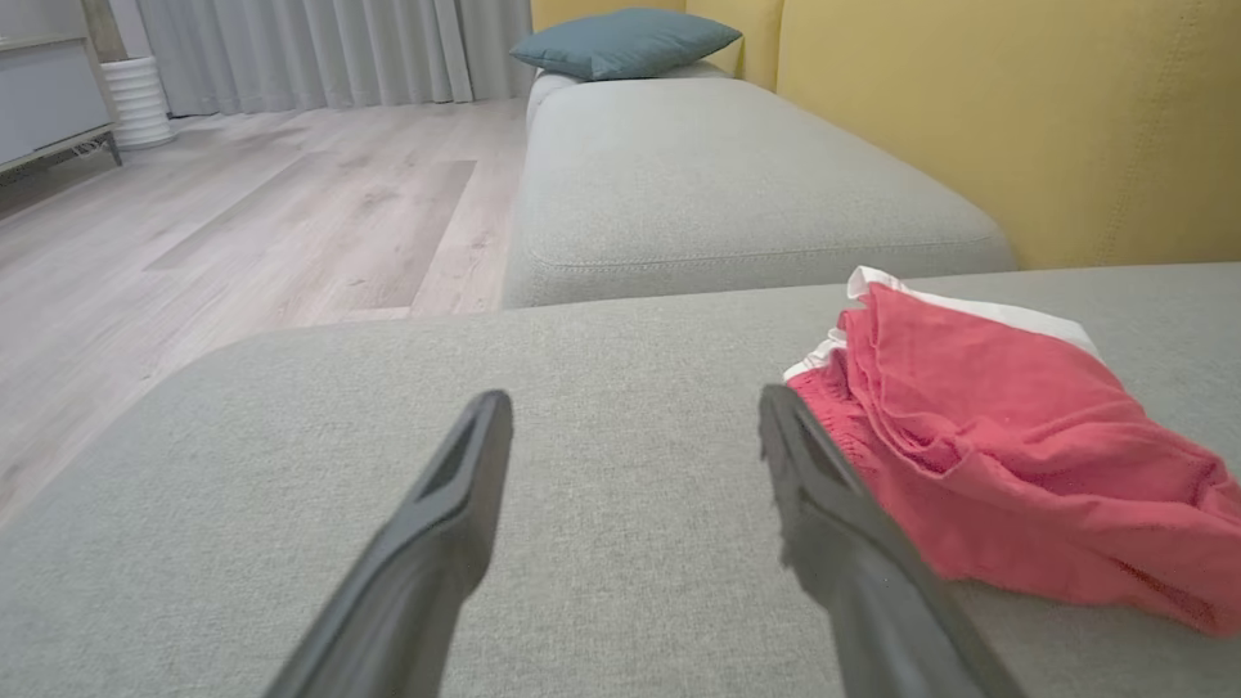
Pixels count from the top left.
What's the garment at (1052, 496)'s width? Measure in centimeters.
8.2 cm
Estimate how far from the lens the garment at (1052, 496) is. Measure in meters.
0.190 m
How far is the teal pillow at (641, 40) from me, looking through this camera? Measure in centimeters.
159.5 cm
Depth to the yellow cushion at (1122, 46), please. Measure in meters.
0.570 m
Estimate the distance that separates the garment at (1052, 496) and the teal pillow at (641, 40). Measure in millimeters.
1643 mm
